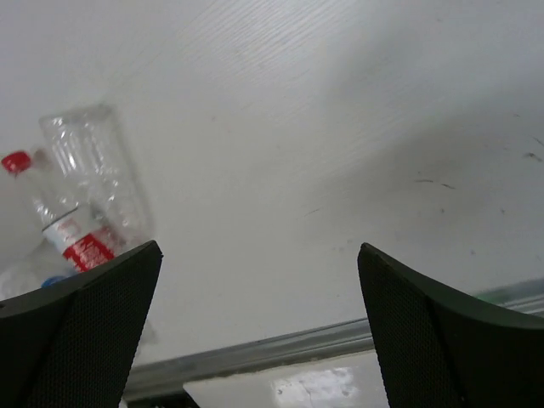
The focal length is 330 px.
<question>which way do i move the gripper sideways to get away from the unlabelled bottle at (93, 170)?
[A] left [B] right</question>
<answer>B</answer>
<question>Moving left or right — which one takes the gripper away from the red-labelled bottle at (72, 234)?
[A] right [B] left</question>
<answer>A</answer>
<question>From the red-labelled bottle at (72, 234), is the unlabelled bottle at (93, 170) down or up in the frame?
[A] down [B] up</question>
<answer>B</answer>
